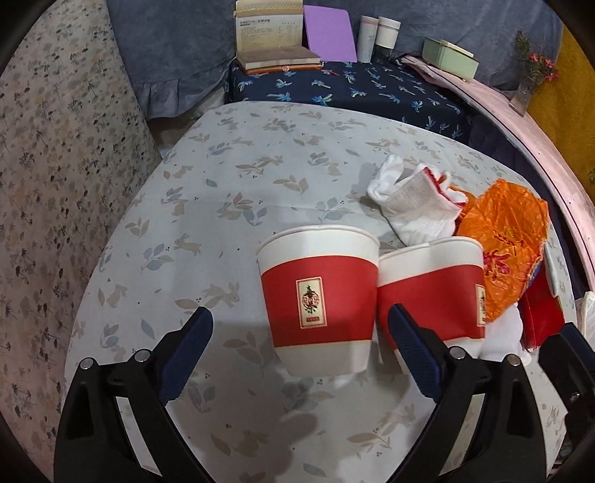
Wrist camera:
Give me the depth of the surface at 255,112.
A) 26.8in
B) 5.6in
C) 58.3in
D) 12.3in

D

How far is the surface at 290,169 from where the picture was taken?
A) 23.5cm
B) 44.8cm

A

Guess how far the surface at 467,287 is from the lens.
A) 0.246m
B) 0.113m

B

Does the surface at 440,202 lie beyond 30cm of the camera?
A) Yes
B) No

B

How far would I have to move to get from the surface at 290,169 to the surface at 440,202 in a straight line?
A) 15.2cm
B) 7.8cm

A

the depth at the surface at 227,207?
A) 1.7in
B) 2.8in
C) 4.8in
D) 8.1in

D

